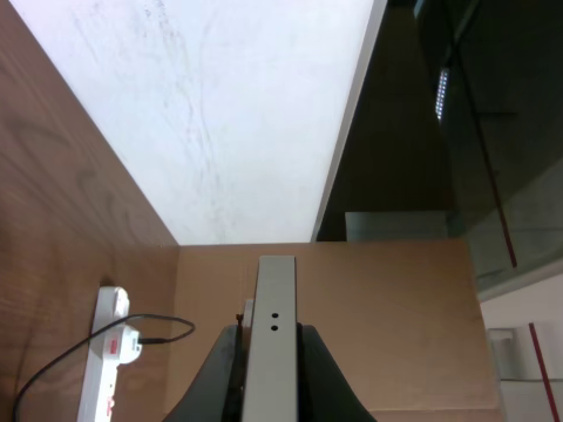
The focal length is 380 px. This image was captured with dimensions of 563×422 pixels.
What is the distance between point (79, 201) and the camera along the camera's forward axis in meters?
0.50

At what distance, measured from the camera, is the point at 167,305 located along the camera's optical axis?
3.021 ft

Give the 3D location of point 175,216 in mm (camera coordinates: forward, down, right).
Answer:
(862, 12, -240)

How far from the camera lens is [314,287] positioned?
0.97 m

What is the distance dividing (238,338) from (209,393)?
0.072 ft

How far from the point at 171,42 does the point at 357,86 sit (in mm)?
231

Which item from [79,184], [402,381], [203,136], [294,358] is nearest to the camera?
[294,358]

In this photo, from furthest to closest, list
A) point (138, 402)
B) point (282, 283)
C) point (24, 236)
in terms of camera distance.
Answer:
point (138, 402)
point (24, 236)
point (282, 283)

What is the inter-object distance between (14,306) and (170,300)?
0.60m

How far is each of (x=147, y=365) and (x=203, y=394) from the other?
807mm

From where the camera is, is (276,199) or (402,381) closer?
(276,199)

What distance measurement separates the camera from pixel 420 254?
3.241 ft

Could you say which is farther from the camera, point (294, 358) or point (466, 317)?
point (466, 317)

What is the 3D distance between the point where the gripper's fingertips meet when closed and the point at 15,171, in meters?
0.39

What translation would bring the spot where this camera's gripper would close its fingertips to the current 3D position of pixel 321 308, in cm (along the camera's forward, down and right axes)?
(85.3, 21.0, 10.2)

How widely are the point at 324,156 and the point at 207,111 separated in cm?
21.7

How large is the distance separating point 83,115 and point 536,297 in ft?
6.78

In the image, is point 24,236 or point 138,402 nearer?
point 24,236

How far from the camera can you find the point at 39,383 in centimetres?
41.0

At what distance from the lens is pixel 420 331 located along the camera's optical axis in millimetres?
915

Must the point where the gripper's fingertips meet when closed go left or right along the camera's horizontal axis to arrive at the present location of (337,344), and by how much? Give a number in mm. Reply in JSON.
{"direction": "right", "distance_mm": 135}

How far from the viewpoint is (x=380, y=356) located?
0.90m

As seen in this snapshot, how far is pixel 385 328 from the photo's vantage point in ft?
3.02

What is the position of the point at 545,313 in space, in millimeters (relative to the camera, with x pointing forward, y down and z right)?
(2167, 587, 1513)

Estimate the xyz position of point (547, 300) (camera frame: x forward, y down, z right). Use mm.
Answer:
(1893, 448, 1327)

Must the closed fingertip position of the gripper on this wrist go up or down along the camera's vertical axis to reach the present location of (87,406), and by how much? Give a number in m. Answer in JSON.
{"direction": "down", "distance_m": 0.220}

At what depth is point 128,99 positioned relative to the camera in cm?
49.6
